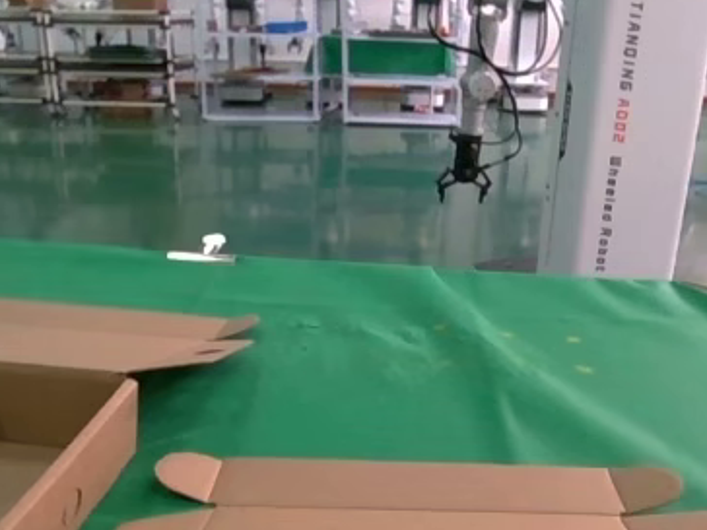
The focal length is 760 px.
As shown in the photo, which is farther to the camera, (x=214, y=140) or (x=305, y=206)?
(x=214, y=140)

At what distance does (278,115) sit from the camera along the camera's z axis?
5.212m

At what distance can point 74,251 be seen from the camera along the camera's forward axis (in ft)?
2.693

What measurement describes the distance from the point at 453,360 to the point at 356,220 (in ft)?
9.284

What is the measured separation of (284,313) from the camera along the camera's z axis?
2.228ft

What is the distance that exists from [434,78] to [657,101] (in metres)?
3.545

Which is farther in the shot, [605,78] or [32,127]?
[32,127]

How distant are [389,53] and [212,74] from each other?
1.299m

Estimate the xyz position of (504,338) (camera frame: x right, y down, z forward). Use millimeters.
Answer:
(125, 62, 627)

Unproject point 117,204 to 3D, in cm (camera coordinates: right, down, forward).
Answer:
(-109.6, -27.7, 359.4)

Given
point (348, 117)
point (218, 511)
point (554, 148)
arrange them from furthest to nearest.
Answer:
1. point (348, 117)
2. point (554, 148)
3. point (218, 511)

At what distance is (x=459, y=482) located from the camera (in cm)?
43.1

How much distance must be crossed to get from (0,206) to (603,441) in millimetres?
3560

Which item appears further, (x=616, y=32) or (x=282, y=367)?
(x=616, y=32)

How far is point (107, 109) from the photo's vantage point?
18.365 feet

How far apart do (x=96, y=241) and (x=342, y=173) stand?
1488 mm

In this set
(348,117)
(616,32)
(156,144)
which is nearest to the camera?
(616,32)

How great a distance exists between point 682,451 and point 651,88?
3.833ft

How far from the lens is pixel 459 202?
3.682 metres

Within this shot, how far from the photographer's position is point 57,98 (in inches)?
219.15

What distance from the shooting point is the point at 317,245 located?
121.87 inches

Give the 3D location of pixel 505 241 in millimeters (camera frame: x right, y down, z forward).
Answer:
(628, -94, 3136)

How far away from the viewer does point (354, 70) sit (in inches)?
195.41
